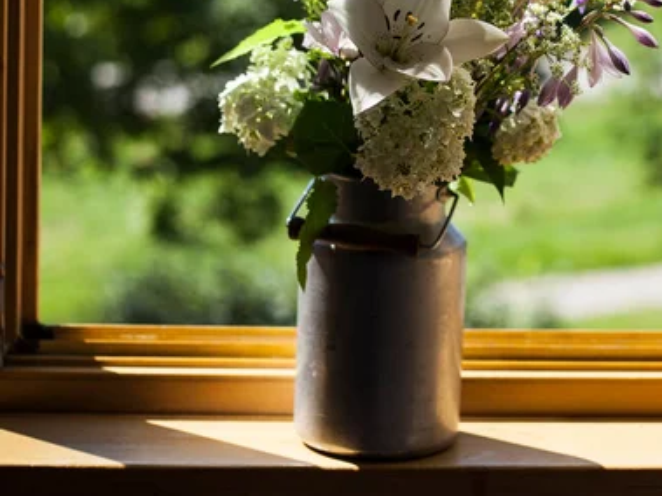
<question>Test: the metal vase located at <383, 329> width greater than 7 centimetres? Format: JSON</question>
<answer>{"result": true}</answer>
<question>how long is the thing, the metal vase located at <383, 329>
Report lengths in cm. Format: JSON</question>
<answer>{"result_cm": 23.0}</answer>
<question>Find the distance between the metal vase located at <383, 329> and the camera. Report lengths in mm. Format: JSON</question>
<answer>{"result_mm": 1622}</answer>
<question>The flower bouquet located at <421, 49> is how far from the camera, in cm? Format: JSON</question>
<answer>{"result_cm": 155.2}</answer>
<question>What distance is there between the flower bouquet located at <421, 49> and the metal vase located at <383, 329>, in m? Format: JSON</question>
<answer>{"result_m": 0.259}</answer>
